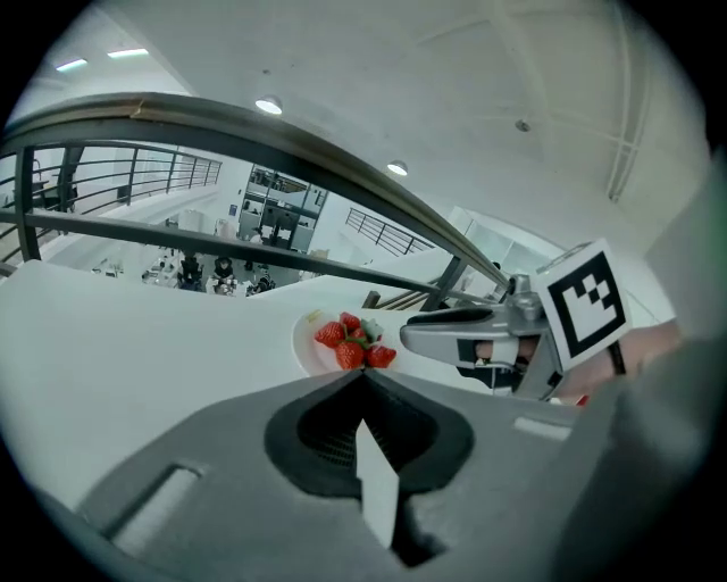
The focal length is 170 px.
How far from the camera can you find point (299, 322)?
8.22 inches

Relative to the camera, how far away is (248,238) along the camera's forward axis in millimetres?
6129

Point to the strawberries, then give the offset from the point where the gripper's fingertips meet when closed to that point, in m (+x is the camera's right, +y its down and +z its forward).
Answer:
[354, 348], offset (-0.017, 0.013, 0.071)

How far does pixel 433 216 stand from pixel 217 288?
15.949ft

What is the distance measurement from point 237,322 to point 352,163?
0.32 m

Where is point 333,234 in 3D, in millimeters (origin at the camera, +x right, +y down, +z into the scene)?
(-1442, -2545, 8020)

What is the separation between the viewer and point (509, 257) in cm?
407.9

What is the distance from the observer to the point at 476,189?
3.19 metres

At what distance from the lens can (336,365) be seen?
0.18m

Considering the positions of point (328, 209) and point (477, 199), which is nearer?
point (477, 199)

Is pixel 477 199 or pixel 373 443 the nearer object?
pixel 373 443

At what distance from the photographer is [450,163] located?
11.915 ft

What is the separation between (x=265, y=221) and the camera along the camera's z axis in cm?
628.4

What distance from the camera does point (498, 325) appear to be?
0.364 ft

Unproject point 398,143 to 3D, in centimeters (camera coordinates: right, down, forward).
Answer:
(101.3, -418.0, 408.5)

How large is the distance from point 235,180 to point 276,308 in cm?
714.9

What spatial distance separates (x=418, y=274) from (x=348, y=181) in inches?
121.62

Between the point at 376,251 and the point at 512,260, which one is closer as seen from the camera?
the point at 512,260
